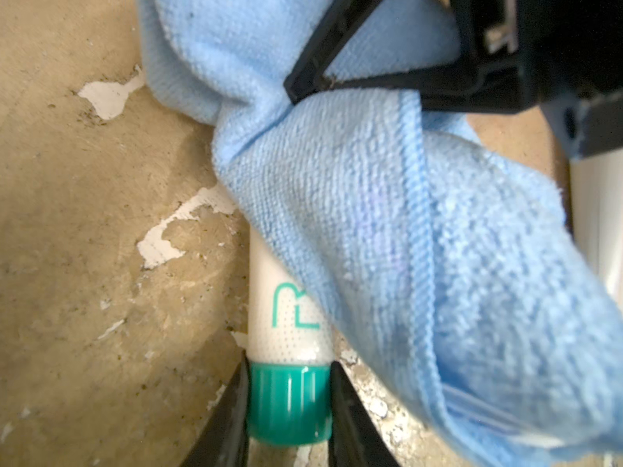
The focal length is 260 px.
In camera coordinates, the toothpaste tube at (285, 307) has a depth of 8.0 cm.
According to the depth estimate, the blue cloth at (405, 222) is 6.4 cm from the camera.
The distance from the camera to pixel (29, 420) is 8.3 cm.
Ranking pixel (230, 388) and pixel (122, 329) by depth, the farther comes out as pixel (122, 329).
